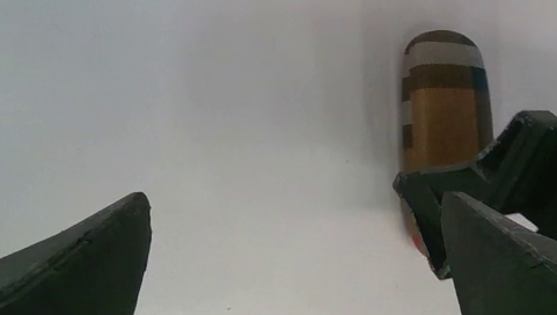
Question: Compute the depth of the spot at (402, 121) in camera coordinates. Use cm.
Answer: 33.7 cm.

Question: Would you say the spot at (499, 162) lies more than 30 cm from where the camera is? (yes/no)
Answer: no

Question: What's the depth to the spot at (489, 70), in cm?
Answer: About 38.4 cm.

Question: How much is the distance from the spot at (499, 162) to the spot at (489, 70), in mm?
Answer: Around 179 mm.

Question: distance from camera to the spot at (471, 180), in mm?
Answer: It's about 252 mm away.

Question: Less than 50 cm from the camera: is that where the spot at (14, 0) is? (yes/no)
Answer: yes

